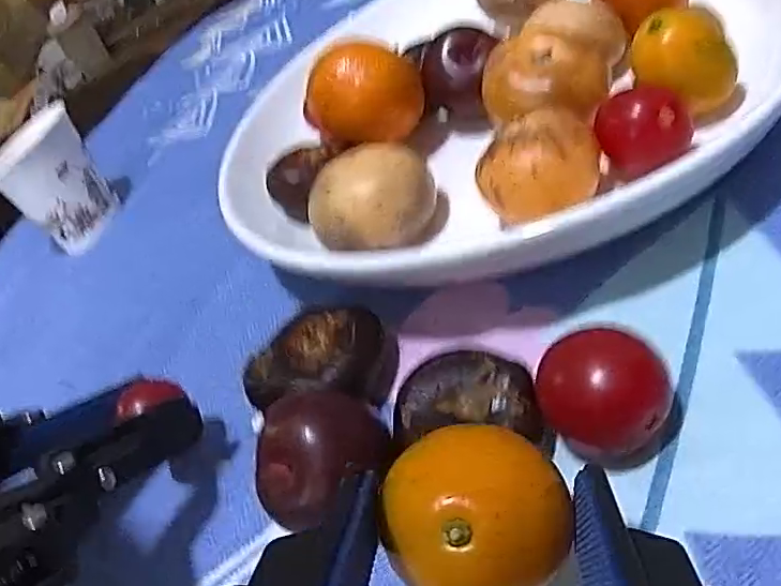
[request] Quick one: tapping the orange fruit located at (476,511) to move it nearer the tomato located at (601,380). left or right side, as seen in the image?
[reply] Left
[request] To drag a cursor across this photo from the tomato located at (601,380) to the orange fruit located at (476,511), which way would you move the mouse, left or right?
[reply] Left
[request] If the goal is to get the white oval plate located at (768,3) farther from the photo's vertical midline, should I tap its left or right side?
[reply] Left
